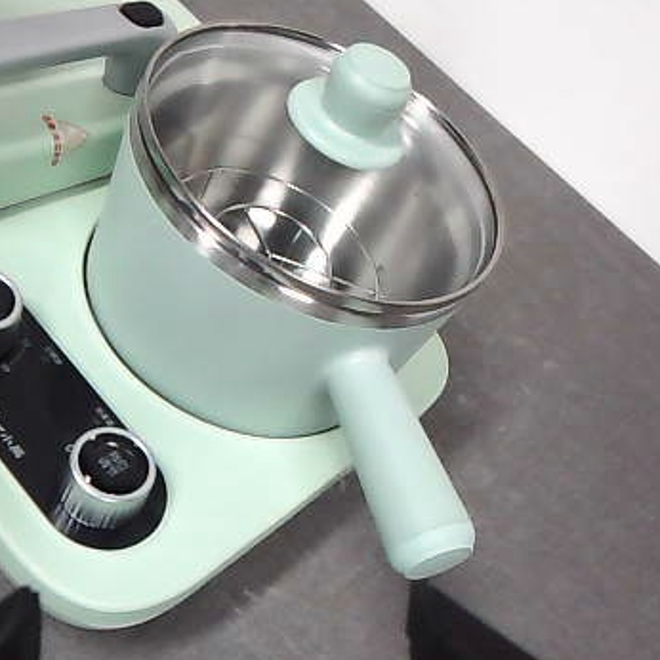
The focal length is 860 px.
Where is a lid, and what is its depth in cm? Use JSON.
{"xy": [290, 218], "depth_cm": 40.5}
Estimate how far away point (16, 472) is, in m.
0.32
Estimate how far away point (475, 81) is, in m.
0.72
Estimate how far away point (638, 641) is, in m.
0.46
